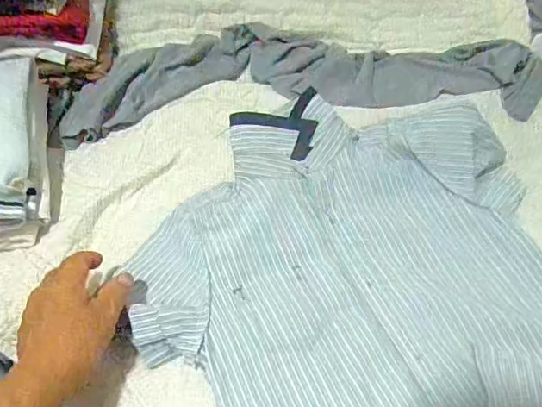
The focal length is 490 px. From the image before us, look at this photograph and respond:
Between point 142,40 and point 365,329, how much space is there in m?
0.510

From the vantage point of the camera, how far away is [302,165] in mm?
535

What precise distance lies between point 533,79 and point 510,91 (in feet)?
0.129

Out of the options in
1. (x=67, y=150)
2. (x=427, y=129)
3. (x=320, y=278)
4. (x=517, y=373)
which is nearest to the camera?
(x=517, y=373)

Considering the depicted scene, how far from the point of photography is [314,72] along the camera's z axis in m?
0.658

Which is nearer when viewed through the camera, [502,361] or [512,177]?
[502,361]

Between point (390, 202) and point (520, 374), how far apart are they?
20.3 cm

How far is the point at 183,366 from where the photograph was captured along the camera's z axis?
1.393 feet

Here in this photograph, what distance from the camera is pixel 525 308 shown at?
441mm

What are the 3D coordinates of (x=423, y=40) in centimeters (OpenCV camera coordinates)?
(22.3, -23.7, 71.3)

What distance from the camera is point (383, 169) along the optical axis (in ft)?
1.766

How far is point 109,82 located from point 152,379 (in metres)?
0.400

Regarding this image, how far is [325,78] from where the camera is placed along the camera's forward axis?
0.651 metres

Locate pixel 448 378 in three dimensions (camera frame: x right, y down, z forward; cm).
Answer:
(14.8, 14.6, 40.5)

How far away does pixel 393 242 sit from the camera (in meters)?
0.498

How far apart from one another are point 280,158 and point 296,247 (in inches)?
4.16

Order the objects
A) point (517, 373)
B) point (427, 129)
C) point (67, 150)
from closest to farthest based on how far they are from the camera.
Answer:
point (517, 373) < point (427, 129) < point (67, 150)

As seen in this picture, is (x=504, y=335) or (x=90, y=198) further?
(x=90, y=198)

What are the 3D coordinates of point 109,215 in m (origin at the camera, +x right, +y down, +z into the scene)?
(-0.176, 0.013, 0.548)

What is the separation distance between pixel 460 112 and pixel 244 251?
278mm

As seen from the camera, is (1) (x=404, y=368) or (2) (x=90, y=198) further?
(2) (x=90, y=198)

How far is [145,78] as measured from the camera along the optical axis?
64.7cm

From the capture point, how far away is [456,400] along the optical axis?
393 mm
